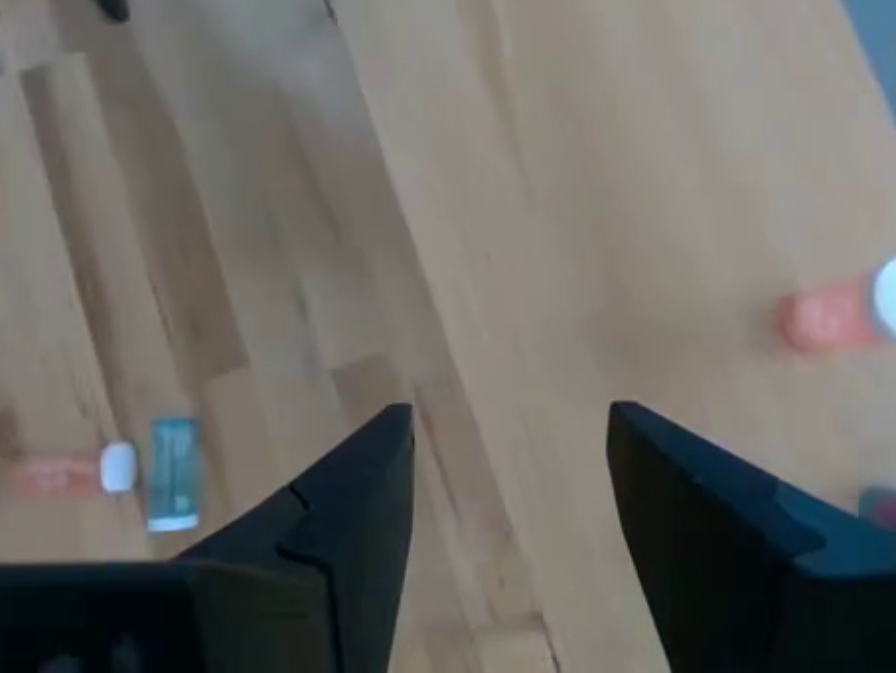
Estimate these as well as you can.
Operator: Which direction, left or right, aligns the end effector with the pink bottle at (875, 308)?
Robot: right
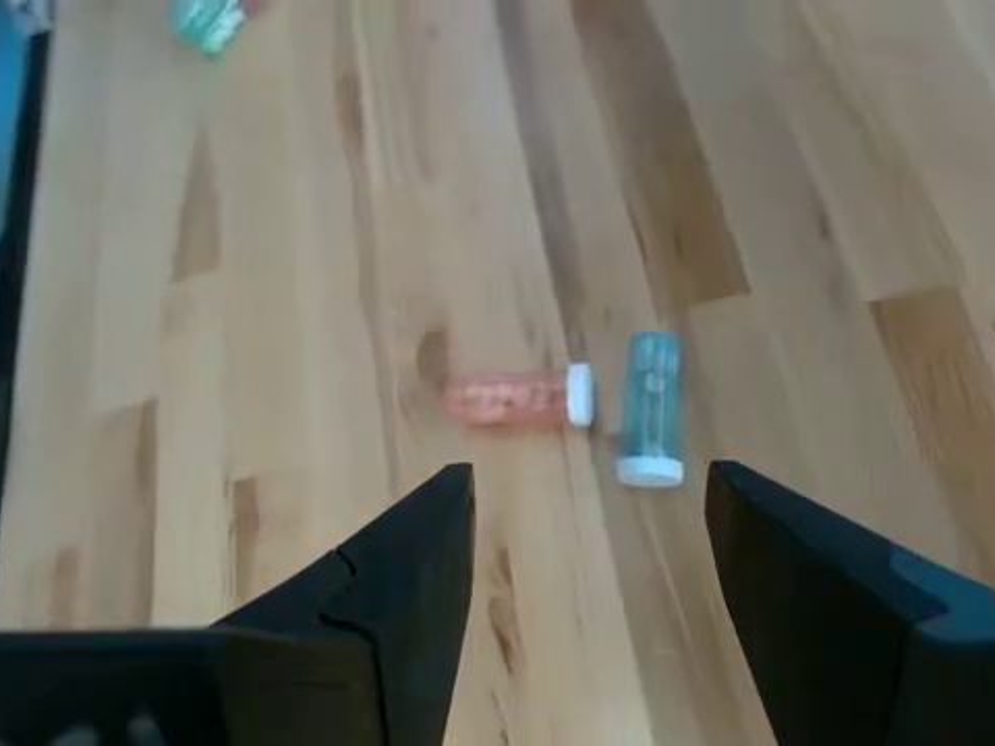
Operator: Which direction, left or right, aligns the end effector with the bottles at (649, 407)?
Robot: right
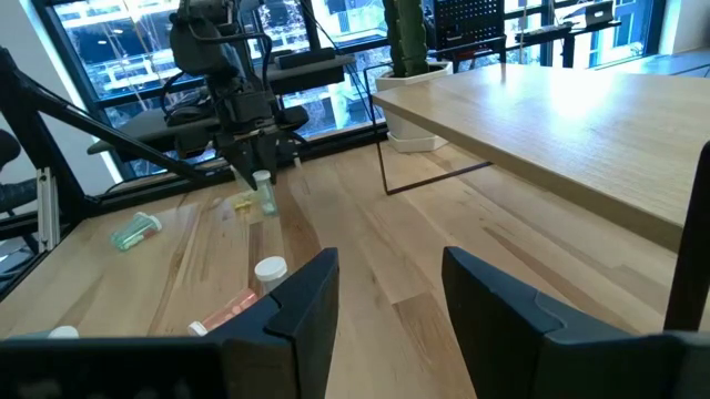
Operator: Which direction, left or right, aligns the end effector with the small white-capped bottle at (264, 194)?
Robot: left
